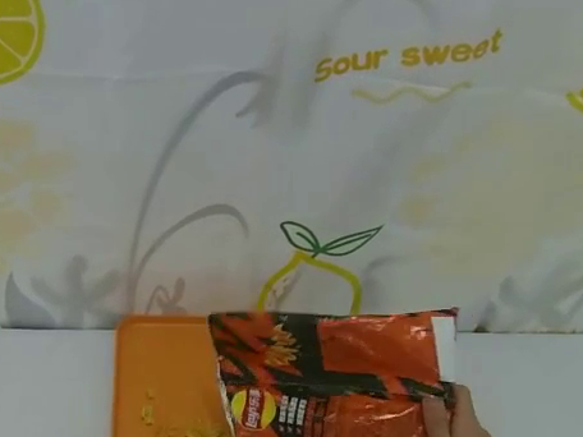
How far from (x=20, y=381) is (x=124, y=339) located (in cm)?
13.2

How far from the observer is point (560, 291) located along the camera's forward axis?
0.808m

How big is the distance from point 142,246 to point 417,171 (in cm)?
30.3

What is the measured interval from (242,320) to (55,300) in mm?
266

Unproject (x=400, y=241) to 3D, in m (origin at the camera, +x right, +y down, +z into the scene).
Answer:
(0.120, 0.031, 0.719)

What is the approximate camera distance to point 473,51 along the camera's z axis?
579 mm

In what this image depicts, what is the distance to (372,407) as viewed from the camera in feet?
1.780

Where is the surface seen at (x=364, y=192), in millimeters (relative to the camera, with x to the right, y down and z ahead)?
(74, -29, 668)

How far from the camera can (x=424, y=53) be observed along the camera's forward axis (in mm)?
579

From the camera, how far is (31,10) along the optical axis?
485 millimetres

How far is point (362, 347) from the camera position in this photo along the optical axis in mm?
547

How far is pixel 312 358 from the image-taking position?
563 millimetres

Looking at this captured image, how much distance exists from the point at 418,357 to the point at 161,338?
31.1 cm

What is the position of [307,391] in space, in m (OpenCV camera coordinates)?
(0.016, 0.183, 0.567)

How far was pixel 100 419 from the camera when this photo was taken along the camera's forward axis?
59.2 centimetres

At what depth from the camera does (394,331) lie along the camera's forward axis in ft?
1.792
